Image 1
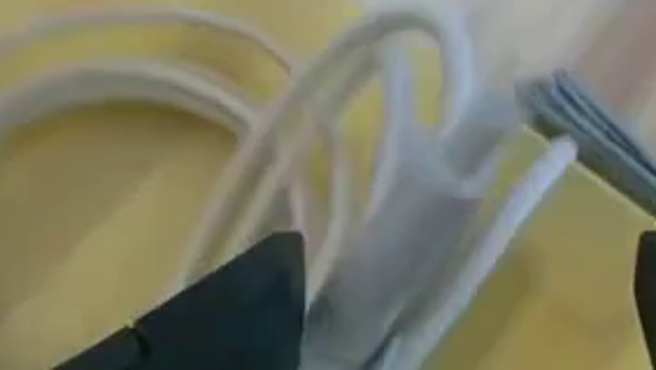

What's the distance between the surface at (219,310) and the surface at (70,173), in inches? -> 7.8 inches.
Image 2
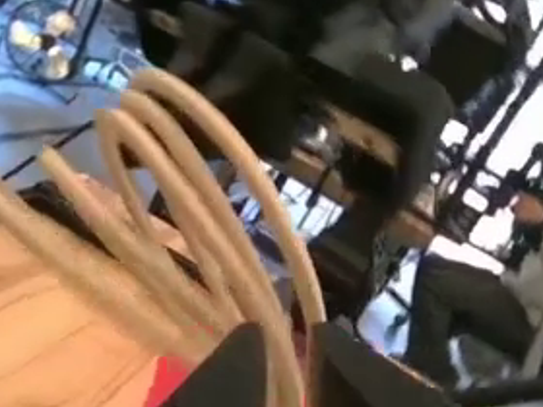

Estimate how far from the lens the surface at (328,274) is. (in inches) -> 27.2 inches.
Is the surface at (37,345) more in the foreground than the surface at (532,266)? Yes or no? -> Yes.
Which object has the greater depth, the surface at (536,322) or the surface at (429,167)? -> The surface at (536,322).
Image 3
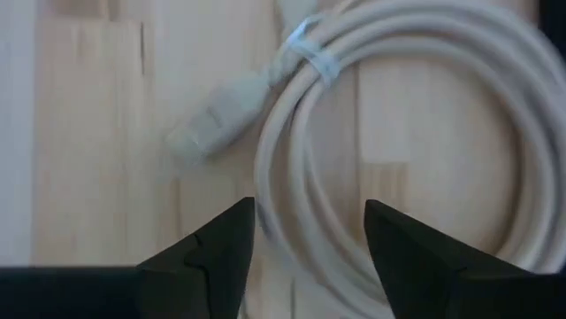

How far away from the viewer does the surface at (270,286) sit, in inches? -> 4.6 inches.
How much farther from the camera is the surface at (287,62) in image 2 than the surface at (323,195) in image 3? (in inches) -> 5.6 inches.
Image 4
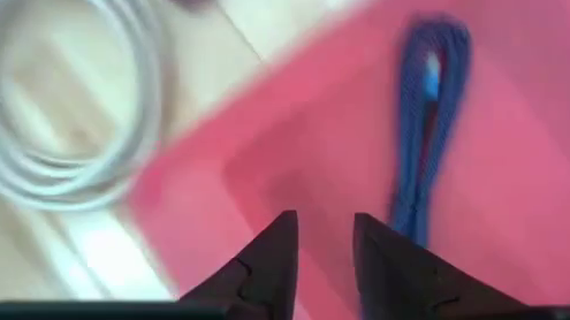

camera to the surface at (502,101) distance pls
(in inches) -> 7.0 inches.
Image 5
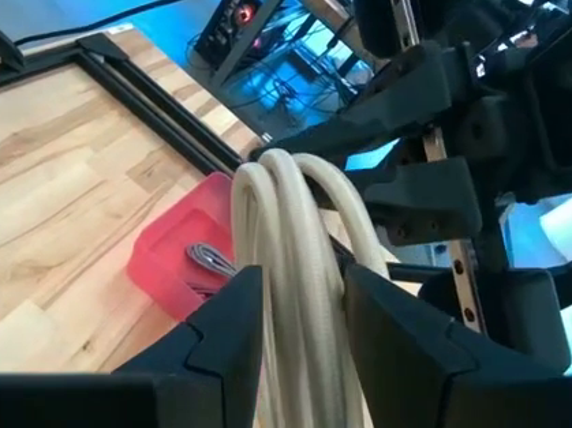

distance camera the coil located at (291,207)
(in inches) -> 4.6 inches.
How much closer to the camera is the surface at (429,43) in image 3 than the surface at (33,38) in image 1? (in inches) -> 5.2 inches.
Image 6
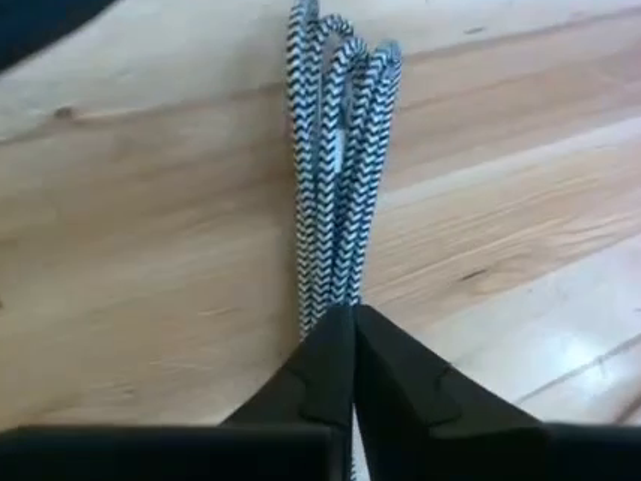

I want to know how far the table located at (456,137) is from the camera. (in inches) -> 5.5 inches.
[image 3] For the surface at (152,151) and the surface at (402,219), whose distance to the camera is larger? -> The surface at (152,151).
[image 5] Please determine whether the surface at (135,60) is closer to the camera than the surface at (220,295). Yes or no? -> No.
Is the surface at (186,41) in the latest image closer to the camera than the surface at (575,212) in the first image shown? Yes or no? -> Yes.
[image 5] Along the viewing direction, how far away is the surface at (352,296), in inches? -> 3.9 inches.
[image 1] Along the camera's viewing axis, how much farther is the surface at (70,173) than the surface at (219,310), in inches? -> 7.2 inches.
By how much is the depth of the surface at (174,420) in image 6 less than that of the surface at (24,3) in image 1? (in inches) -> 6.4 inches.
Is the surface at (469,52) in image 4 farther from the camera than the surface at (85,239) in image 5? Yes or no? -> No.
